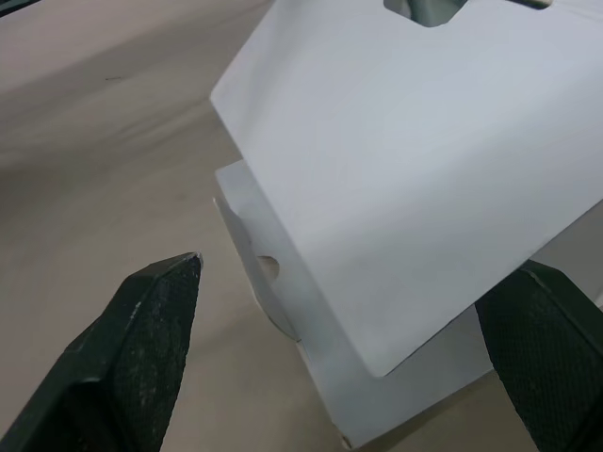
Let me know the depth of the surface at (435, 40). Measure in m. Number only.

0.093

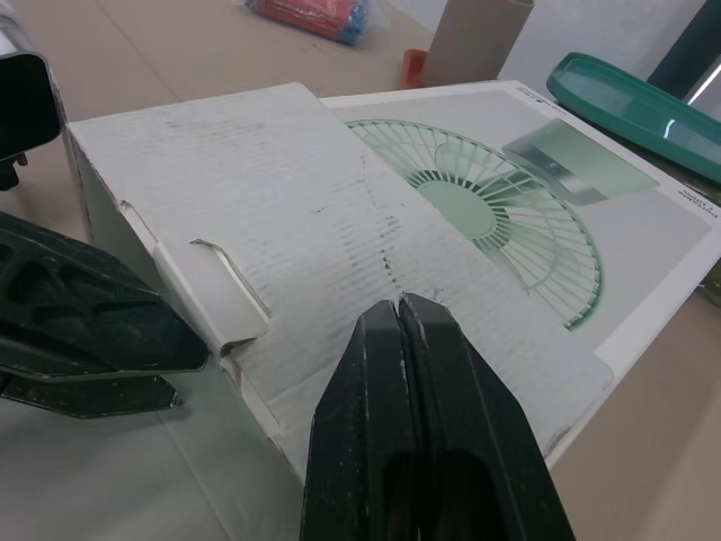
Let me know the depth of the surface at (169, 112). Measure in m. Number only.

0.141

